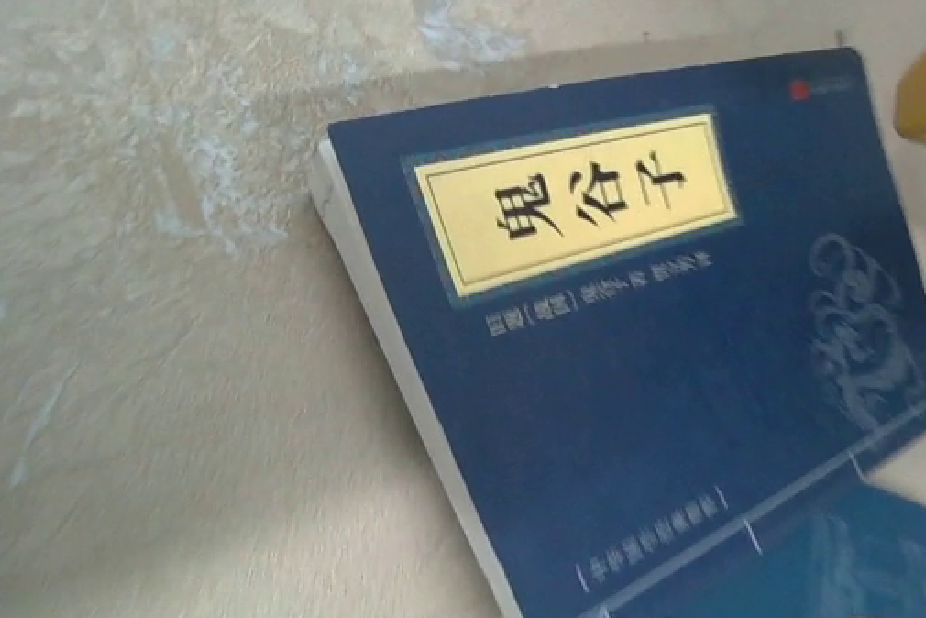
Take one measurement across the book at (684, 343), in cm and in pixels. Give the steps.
Actual span ≈ 12.9 cm
Edges: (566, 85), (773, 536)
Span in pixels = sqrt((773 - 566)^2 + (536 - 85)^2) = 496 px
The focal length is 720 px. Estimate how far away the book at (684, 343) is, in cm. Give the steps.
Depth = focal length * actual span / span in pixels = 720 * 12.9 / 496 = 18.7 cm
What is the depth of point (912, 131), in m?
0.156
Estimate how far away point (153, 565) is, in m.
0.144
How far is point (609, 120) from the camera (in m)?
0.184
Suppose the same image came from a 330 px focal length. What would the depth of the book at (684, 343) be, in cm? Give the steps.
Depth = focal length * actual span / span in pixels = 330 * 12.9 / 496 = 8.6 cm
